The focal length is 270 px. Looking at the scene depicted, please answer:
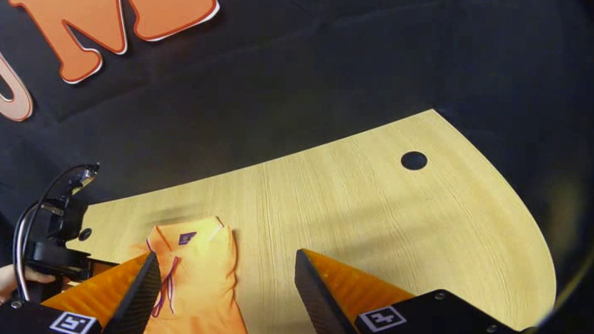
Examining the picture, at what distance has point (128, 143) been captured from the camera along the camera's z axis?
1.696ft

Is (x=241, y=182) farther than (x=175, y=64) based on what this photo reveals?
Yes

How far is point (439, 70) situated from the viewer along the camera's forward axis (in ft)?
1.631

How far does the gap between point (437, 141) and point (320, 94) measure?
272mm

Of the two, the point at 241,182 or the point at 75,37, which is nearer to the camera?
the point at 75,37

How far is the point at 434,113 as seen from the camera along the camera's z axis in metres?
0.571

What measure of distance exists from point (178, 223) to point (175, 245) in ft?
0.225

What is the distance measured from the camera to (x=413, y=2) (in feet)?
1.236

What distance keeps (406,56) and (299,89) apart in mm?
235

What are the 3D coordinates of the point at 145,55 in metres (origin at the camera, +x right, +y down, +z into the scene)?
(-0.253, -0.222, 0.374)

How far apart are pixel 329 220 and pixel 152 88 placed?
1.379ft

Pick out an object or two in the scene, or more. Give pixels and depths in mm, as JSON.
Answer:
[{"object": "wall", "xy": [267, 61], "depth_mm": 433}]

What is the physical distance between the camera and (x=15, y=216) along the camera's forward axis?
0.585 m

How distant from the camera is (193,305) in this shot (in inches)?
14.09

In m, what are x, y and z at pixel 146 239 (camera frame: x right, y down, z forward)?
(-0.311, 0.187, 0.495)

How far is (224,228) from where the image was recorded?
47.2cm

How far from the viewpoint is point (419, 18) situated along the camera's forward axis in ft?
1.319

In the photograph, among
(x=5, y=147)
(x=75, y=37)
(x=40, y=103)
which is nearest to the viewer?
(x=75, y=37)
